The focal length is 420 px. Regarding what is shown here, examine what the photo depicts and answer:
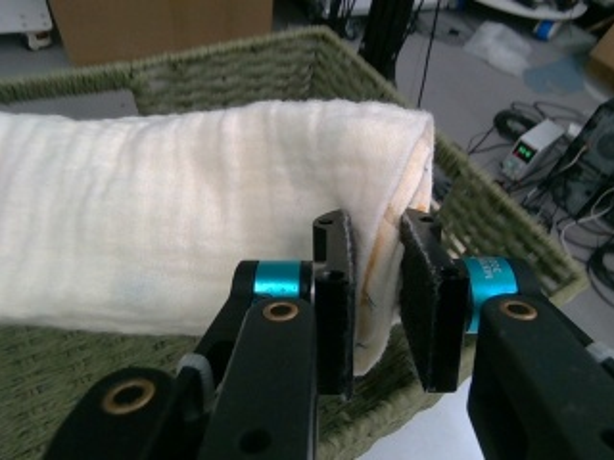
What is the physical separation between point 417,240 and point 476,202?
0.171 metres

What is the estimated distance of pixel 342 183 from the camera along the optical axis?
11.7 centimetres

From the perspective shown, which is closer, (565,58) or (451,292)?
(451,292)

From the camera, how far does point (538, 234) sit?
0.211 m

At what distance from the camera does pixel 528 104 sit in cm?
178.3

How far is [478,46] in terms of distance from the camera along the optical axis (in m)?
2.022

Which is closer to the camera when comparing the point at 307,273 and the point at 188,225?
the point at 307,273

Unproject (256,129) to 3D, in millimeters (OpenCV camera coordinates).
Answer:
(-16, -33, 138)

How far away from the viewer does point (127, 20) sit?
1.390 meters

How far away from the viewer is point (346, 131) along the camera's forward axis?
0.380ft

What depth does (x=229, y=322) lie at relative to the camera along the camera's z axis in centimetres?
7.3

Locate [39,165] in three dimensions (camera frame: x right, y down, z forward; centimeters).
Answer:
(-8.3, -2.0, 13.3)

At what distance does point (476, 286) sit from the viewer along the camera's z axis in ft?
0.249

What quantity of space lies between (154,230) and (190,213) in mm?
12

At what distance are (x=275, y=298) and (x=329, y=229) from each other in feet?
0.092

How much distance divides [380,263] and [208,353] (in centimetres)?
5.0

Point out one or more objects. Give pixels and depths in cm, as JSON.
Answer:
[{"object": "towel", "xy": [144, 238], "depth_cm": 13.1}, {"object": "basket", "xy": [240, 66], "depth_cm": 30.8}]

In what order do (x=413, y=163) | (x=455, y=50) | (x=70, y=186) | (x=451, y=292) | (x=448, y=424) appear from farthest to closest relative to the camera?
(x=455, y=50), (x=448, y=424), (x=70, y=186), (x=413, y=163), (x=451, y=292)
